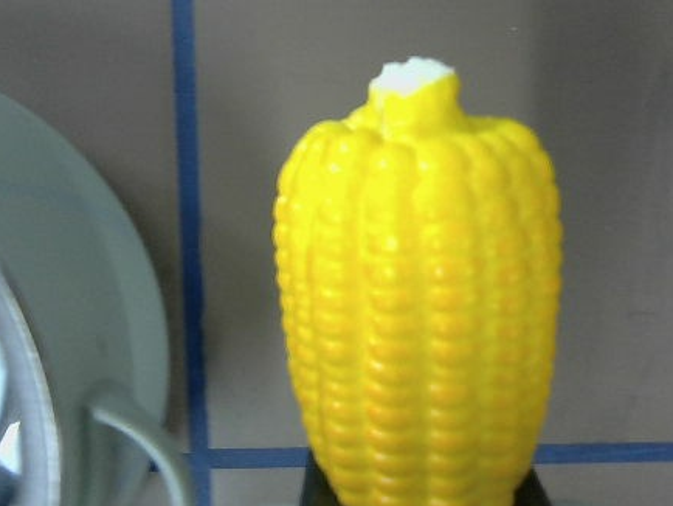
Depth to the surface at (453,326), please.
Roughly 10.6 centimeters.
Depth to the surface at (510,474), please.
Roughly 12.1 centimeters.
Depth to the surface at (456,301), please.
Roughly 10.5 centimeters.
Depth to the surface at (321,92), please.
Roughly 32.5 centimeters.
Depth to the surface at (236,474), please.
Roughly 35.5 centimeters.
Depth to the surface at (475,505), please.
Roughly 11.9 centimeters.
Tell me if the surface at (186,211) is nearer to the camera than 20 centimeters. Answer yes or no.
No.
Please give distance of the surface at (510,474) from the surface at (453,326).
Roughly 3.2 centimeters.
